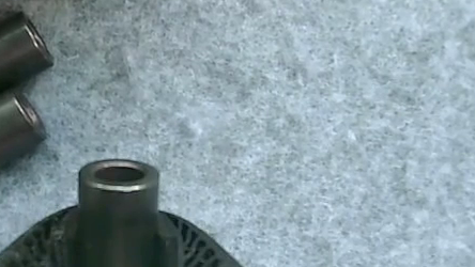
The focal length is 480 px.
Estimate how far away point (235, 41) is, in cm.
14.9
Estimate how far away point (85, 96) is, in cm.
14.8
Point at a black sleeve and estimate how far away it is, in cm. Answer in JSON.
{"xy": [115, 221], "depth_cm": 10.5}
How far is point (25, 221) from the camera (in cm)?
14.5
